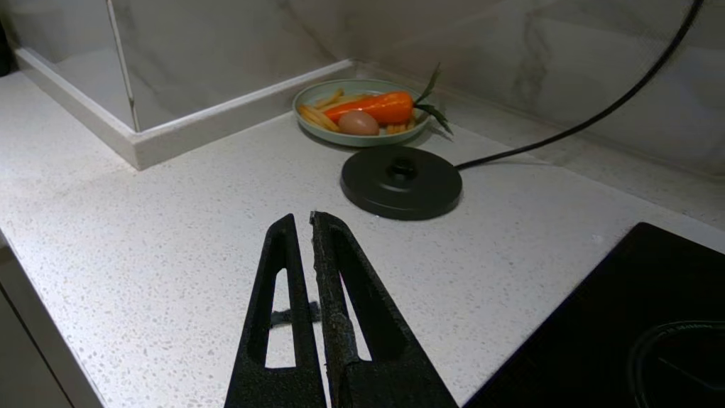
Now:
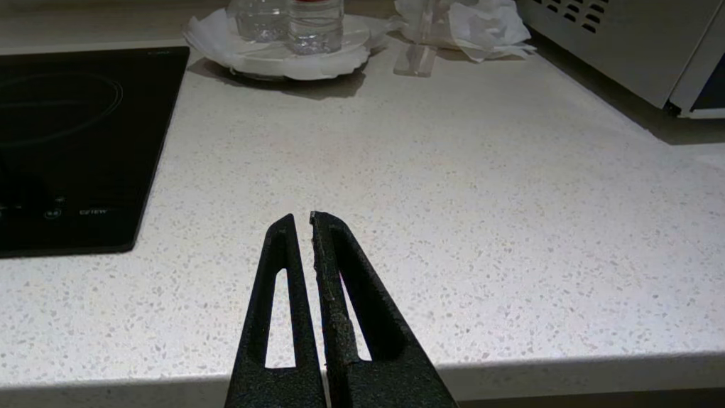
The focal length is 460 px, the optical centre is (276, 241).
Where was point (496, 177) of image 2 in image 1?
out of view
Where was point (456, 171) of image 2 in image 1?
out of view
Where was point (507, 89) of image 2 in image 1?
out of view
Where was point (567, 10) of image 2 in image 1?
out of view
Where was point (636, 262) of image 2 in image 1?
out of view
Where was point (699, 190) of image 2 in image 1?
out of view
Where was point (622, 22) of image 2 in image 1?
out of view
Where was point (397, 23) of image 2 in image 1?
out of view
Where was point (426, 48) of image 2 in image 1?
out of view
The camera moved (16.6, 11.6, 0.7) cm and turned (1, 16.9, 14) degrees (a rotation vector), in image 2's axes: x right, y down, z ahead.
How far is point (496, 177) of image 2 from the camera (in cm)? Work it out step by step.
In image 1: out of view, so can't triangulate
Depth ≈ 38.5 cm
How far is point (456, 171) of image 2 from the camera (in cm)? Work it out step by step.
In image 1: out of view, so can't triangulate
Depth ≈ 39.4 cm
